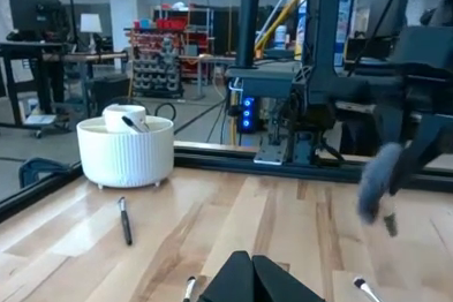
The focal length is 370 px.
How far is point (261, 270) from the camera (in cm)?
9.3
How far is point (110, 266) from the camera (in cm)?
38.5
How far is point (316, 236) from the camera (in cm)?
45.6
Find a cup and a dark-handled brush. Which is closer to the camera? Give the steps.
Cup: pixel (116, 111), depth ≈ 55.9 cm
Dark-handled brush: pixel (360, 282), depth ≈ 36.5 cm
Comparison: 36.5 < 55.9
Closer to the camera: dark-handled brush
